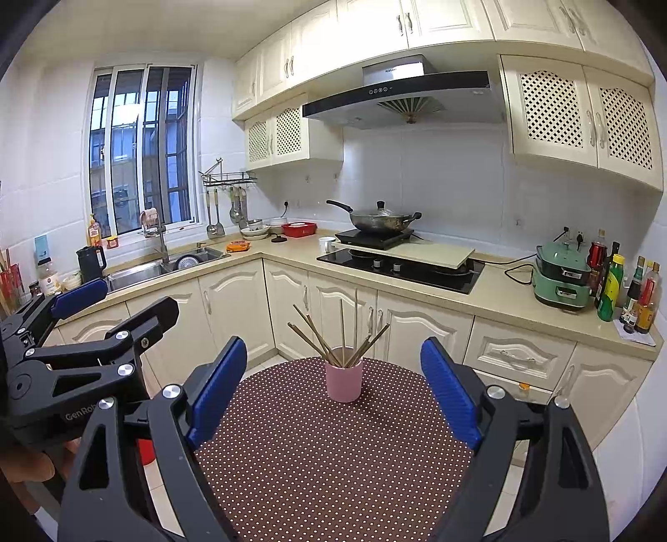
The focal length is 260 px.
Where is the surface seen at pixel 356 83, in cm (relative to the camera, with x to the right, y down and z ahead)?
(12.4, -101.3, 110.4)

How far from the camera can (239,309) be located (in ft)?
4.698

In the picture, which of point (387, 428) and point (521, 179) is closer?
point (387, 428)

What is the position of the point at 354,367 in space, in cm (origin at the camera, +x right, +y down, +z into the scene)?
(4.4, 19.0, 49.1)

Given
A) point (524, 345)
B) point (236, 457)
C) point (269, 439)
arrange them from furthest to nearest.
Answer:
point (524, 345), point (269, 439), point (236, 457)

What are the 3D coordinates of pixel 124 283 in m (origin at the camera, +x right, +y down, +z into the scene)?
(-1.221, 0.064, 1.136)

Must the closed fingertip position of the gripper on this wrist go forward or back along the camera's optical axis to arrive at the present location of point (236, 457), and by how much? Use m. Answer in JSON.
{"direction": "forward", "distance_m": 0.236}

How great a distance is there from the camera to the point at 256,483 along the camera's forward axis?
1.040 ft

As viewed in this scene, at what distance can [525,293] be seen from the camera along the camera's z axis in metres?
0.775

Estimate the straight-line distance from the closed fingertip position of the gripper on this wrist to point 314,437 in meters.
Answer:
0.414

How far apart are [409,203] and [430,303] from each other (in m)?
0.738

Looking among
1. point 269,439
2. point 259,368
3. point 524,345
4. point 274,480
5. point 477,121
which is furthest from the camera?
point 259,368

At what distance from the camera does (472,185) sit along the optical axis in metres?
1.109

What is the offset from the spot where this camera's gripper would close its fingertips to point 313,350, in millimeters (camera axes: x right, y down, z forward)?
(-111, 410, 1288)

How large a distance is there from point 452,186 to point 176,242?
1.781 metres

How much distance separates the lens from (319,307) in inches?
49.76

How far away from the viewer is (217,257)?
146.0 centimetres

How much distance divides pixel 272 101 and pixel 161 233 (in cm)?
109.5

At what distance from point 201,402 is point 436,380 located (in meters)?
0.102

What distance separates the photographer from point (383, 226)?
45.43 inches

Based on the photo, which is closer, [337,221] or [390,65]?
[390,65]

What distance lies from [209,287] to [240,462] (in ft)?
3.477

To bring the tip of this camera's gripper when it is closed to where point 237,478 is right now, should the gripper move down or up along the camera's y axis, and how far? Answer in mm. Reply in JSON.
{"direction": "down", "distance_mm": 327}

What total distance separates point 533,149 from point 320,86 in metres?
1.120

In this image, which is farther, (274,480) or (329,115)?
(329,115)

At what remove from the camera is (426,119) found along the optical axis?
1148 mm

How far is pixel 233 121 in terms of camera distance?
1640 mm
